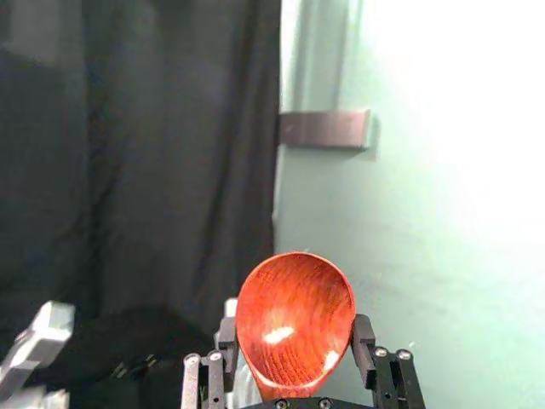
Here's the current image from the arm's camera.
<question>Where along the depth axis is the dark curtain seen at 171,153, counting from the camera? Roughly is fine. Don't guess: give NOT_FOUND if it isn't shown.</question>
<answer>0.83 meters</answer>
<question>distance camera the spot at 299,228
Roughly is fine.</question>
<answer>0.96 meters</answer>
